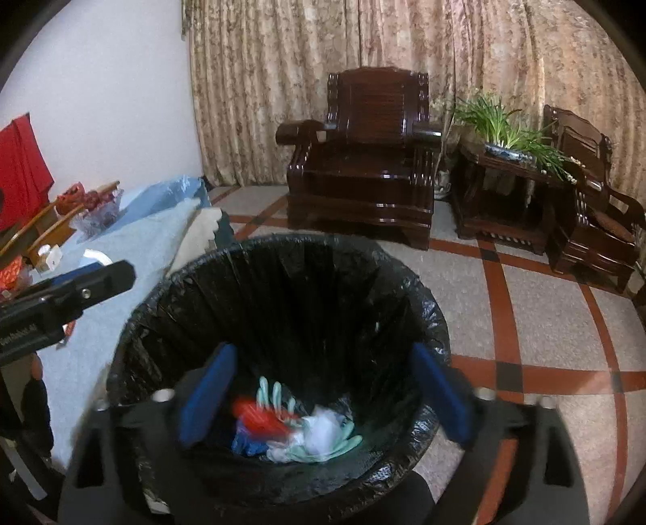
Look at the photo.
The surface at column 364, row 256 is how far from the black bag at column 283, row 259, in mm?
114 mm
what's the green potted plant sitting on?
a dark wooden side table
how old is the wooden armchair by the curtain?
can't tell its age from the photo.
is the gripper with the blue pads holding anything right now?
no, its jaws are open and there's nothing between them being gripped.
